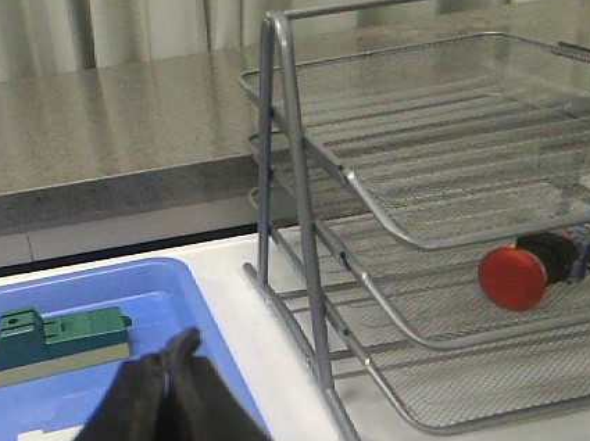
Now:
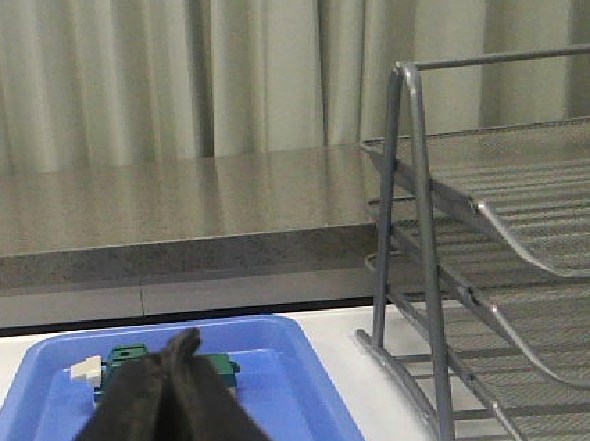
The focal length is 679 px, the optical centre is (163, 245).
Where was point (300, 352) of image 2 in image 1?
[190, 299]
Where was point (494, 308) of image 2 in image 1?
[364, 275]
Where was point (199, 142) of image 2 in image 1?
[79, 50]
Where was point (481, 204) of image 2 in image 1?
[350, 174]
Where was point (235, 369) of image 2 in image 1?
[127, 323]
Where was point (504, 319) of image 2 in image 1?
[373, 286]
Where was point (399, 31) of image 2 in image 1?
out of view
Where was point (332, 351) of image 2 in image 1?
[221, 288]
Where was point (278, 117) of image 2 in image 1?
[160, 21]
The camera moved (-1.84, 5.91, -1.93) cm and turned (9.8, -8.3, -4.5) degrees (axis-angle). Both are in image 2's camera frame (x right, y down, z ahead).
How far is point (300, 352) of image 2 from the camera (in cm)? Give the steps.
Match in image 1: (190, 299)
Lens distortion: small
Corrected for the turn = (190, 299) rotated by (-9.8, 8.3, 4.5) degrees = (283, 427)
Shift in y = 427 - 352 = 75 px
Pixels from centre = 427 - 245 = 182 px
Depth = (focal length * move down - pixels from centre * move ahead) / shift = (679 * 5.91 - 182 * (-1.93)) / 75 = (4012.89 - (-351.26)) / 75 = 4364.15 / 75 = 58.2 cm
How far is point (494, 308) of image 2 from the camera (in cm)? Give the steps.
Match in image 1: (364, 275)
Lens distortion: small
Corrected for the turn = (364, 275) rotated by (-9.8, 8.3, 4.5) degrees = (475, 420)
Shift in y = 420 - 308 = 112 px
Pixels from centre = 420 - 245 = 175 px
Depth = (focal length * move down - pixels from centre * move ahead) / shift = (679 * 5.91 - 175 * (-1.93)) / 112 = (4012.89 - (-337.75)) / 112 = 4350.64 / 112 = 38.8 cm
